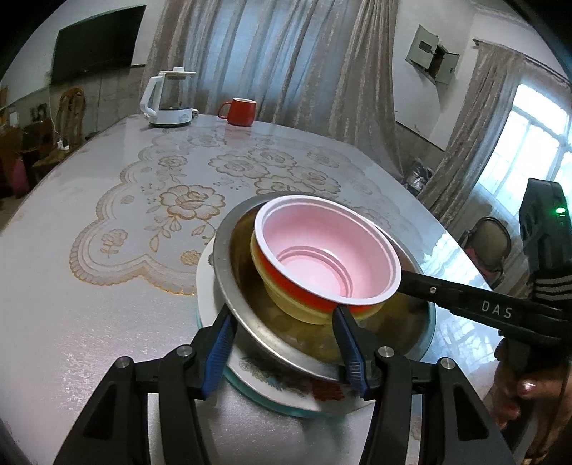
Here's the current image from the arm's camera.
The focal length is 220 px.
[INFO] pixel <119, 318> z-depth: 135 millimeters
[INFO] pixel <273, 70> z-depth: 1316 millimeters
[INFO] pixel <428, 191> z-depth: 2057 millimeters
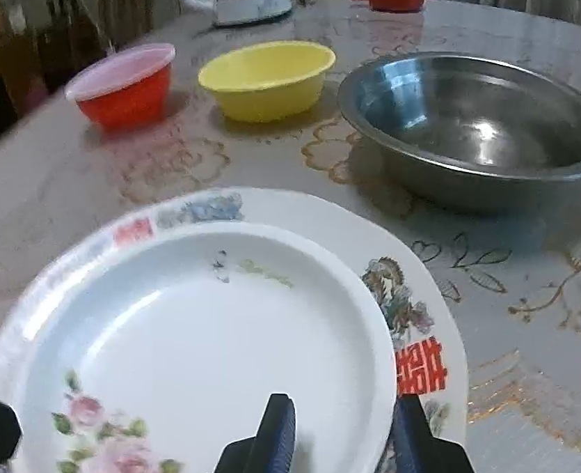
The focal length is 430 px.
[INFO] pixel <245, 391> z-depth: 154 millimeters
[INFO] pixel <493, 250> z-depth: 212 millimeters
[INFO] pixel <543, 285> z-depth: 190 millimeters
